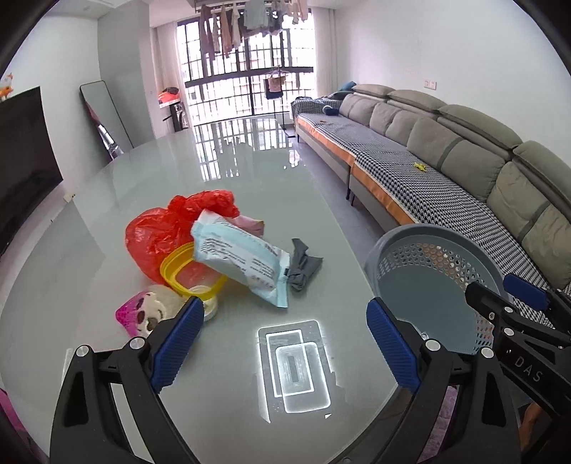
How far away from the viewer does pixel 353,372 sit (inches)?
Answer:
6.2in
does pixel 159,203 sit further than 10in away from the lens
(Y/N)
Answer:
Y
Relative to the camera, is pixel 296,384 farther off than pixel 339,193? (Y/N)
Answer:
N
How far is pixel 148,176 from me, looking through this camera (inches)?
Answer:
20.4in
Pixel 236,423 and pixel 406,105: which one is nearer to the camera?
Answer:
Pixel 236,423
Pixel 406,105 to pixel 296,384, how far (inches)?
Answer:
87.9in
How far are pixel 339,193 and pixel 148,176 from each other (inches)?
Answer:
62.2in
